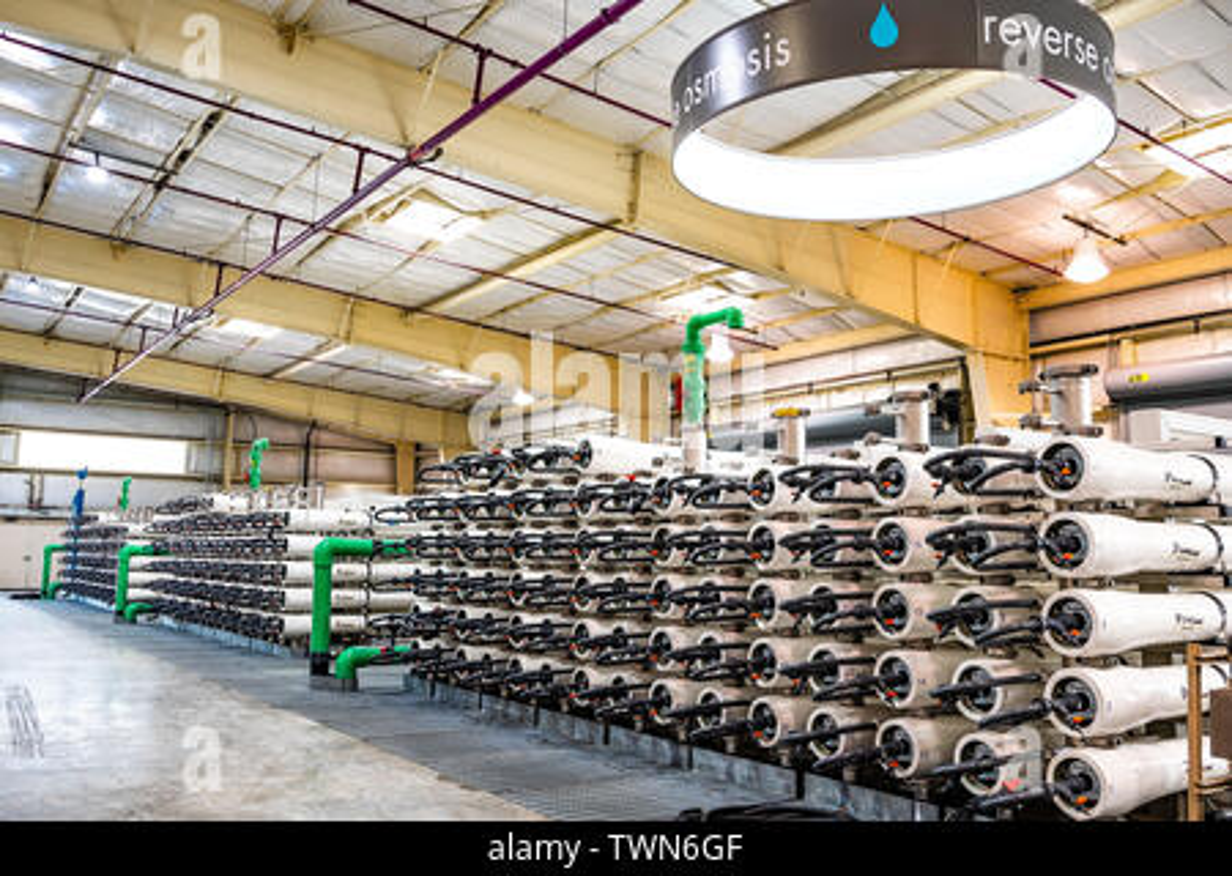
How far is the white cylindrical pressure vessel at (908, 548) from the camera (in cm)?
453.5
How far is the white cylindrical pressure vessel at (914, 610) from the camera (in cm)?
449.2
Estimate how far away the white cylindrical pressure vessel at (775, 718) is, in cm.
501.2
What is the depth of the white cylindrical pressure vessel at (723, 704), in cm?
540.2
